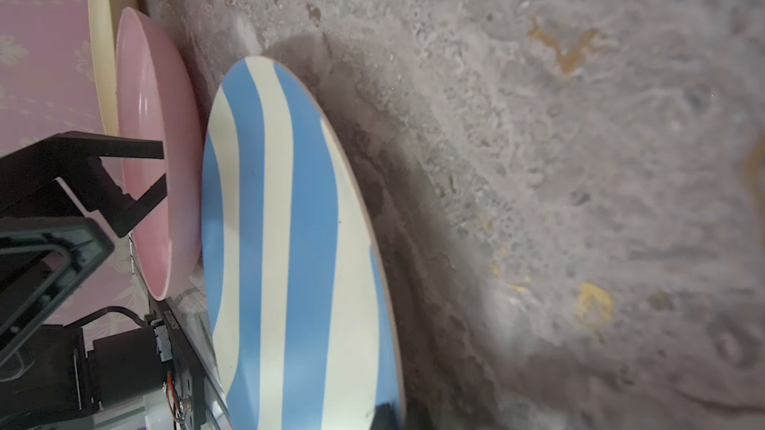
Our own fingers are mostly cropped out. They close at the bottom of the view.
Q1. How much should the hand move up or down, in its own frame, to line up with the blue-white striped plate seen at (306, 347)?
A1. Down: 2.3 cm

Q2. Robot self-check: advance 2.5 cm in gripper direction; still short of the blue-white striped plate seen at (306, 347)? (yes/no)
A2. Yes

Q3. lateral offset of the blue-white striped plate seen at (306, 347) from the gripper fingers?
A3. Left: 3.7 cm

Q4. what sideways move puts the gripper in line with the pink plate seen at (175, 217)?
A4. Left: 13.2 cm

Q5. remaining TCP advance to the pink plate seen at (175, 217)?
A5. 13.0 cm

